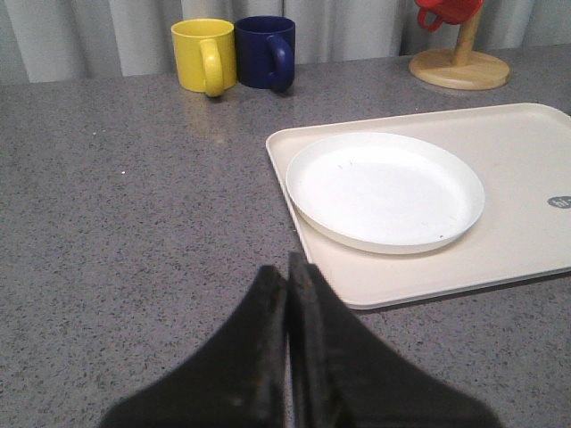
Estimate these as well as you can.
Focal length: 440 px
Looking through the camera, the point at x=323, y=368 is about 2.9 in away.
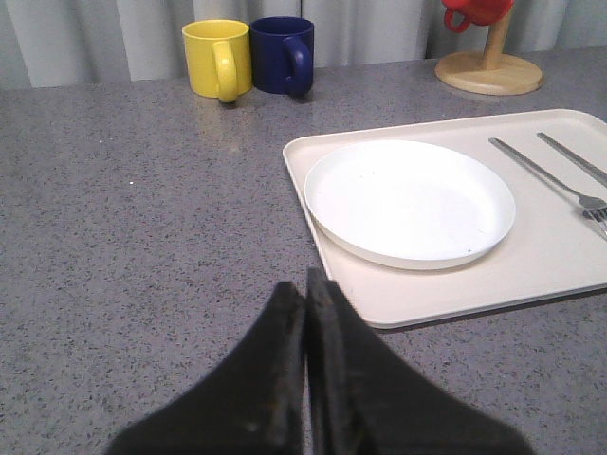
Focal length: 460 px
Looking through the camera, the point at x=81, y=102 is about 24.3 in away.
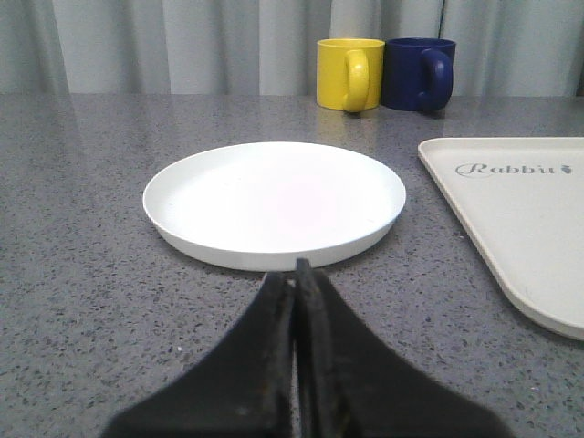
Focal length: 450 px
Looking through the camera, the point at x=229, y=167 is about 15.3 in away.
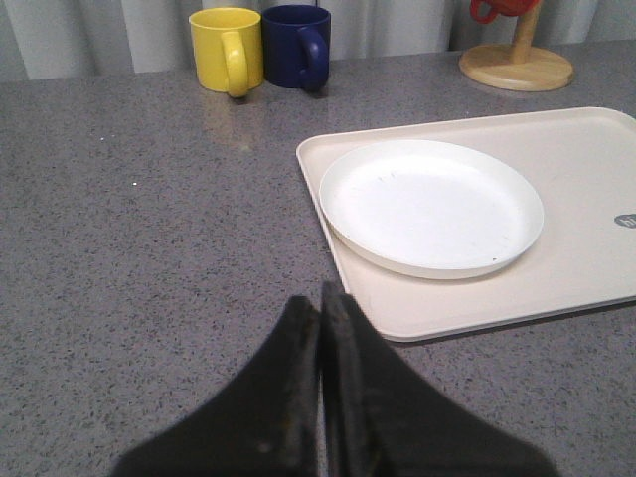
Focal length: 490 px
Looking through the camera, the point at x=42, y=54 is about 25.2 in away.
